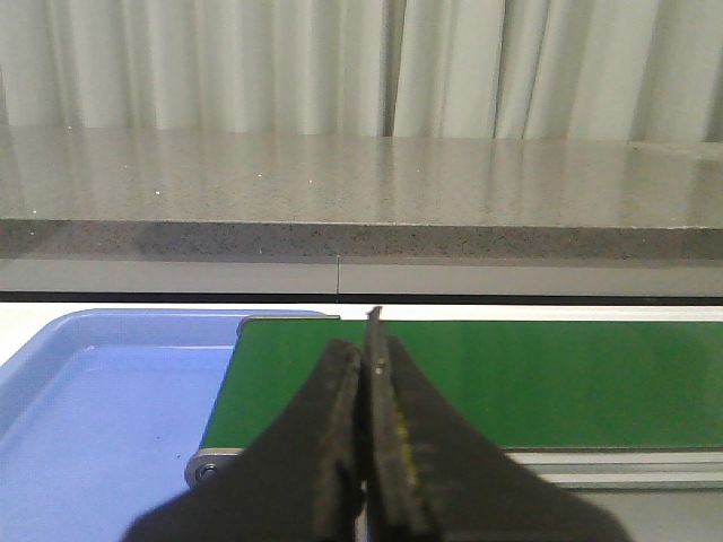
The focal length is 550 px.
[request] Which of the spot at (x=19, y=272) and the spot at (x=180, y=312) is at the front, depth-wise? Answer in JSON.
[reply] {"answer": "spot at (x=180, y=312)"}
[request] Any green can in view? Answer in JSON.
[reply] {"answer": false}
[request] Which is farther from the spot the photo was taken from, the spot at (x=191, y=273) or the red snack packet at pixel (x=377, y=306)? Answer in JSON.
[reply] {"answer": null}
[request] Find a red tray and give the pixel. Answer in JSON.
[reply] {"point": null}
